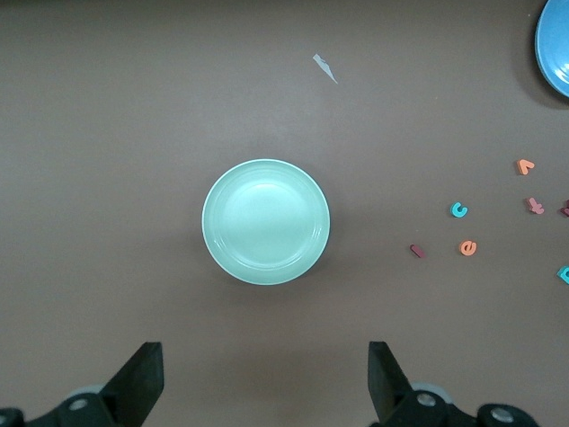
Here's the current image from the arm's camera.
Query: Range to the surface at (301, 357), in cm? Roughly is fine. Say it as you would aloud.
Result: Sixty centimetres
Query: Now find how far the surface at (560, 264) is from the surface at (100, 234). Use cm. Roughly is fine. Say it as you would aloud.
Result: Seventy-seven centimetres
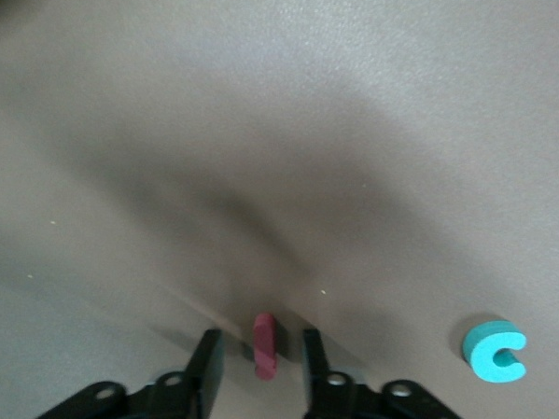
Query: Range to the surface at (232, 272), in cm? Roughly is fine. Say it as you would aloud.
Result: Fifteen centimetres
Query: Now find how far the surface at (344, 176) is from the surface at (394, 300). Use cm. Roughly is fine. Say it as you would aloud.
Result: Five centimetres
